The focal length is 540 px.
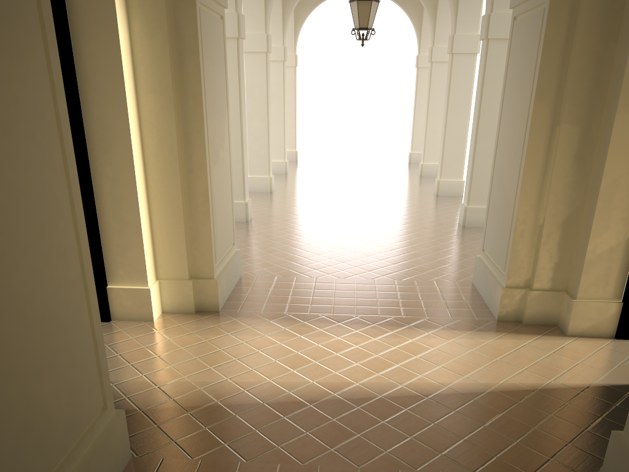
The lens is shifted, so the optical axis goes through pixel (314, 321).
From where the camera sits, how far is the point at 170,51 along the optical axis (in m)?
5.75

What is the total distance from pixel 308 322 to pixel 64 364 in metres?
3.70

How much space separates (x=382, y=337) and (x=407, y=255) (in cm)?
353

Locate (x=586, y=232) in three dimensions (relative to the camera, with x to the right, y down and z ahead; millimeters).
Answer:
(3022, -996, 5967)

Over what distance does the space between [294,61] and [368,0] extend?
13.6 metres

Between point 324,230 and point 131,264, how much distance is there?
5379 millimetres

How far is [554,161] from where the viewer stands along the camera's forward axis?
19.4ft

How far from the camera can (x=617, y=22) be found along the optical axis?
535cm

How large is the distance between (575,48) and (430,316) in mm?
3241

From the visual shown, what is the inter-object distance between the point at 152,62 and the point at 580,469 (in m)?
5.65

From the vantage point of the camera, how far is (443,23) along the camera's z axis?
16.7 meters

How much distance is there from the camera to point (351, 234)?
10764mm

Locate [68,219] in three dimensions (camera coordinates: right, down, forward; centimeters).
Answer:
(-145, -61, 318)

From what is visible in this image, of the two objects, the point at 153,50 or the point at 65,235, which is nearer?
the point at 65,235

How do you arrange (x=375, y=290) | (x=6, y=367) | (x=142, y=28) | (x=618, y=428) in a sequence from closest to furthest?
1. (x=6, y=367)
2. (x=618, y=428)
3. (x=142, y=28)
4. (x=375, y=290)

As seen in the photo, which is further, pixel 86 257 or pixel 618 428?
pixel 618 428

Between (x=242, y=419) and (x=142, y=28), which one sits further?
(x=142, y=28)

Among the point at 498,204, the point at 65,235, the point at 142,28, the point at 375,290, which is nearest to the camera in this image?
the point at 65,235

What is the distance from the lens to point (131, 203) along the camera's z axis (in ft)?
19.9

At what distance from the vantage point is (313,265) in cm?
877

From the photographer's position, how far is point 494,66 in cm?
1028

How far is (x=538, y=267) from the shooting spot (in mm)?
6359

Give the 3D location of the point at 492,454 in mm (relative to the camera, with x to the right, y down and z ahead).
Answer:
(1388, 1035, 4200)
